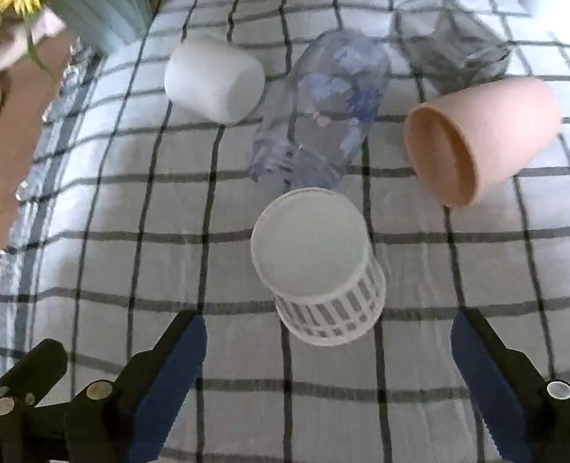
- Distance of the plaid cloth @ (565, 283) from the lens? Tell me briefly.
- Maybe 20.7 cm.
- The pink cup @ (483, 141) — depth? Tell me briefly.
- Depth: 18.9 cm.
- Depth estimate for the white cup @ (214, 86), please. Tell me briefly.
- About 27.1 cm from the camera.
- I'd like the distance from the camera to the checked paper cup @ (320, 271). Tell me briefly.
- About 15.8 cm.
- How far off is the surface at (36, 177) from whoever took this picture? Tell me briefly.
- Roughly 34.9 cm.
